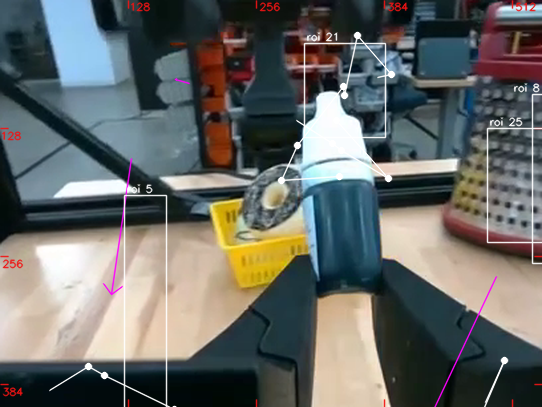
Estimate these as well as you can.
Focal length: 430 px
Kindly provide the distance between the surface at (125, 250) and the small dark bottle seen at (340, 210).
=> approximately 1.6 ft
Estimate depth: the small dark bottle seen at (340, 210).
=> approximately 0.3 ft
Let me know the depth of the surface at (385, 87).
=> approximately 6.8 ft
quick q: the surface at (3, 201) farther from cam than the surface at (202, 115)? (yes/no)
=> no
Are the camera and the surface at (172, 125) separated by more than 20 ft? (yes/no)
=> no
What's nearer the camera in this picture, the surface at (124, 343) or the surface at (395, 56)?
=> the surface at (124, 343)
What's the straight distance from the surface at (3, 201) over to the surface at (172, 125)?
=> approximately 7.3 ft
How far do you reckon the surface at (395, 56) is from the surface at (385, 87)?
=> approximately 0.5 ft
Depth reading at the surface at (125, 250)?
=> approximately 1.7 ft
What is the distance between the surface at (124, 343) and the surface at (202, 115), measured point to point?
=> approximately 7.5 ft
